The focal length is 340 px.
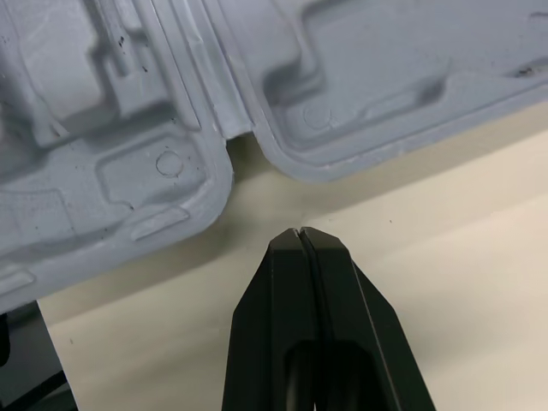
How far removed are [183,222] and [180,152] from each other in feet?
0.075

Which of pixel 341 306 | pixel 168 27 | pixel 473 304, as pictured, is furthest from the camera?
pixel 473 304

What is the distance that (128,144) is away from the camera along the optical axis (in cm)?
9.6

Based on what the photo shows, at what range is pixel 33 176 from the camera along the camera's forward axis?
0.098 meters

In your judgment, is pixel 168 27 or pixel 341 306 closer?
pixel 341 306

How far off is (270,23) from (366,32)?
0.029m

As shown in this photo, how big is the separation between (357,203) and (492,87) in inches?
1.86

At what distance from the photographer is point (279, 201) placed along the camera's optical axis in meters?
0.103

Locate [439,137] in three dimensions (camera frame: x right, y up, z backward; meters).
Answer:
(0.043, 0.019, -0.085)

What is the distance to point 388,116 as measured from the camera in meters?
0.094

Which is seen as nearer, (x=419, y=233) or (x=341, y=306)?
(x=341, y=306)

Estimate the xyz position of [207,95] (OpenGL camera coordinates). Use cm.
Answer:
(-1.7, 2.9, -8.6)

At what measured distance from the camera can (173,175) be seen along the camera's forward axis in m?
0.095

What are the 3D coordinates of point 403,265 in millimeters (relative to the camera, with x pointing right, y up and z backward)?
(41, -18, -106)

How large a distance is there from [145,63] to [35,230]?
59 millimetres

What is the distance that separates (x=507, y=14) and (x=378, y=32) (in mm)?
38

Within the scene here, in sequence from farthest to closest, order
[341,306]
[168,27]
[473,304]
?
[473,304], [168,27], [341,306]

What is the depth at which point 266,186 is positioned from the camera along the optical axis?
0.340 ft

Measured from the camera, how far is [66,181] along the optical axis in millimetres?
99

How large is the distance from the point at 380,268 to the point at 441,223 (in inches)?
0.95

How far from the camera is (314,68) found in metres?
0.097

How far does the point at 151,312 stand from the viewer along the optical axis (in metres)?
0.105
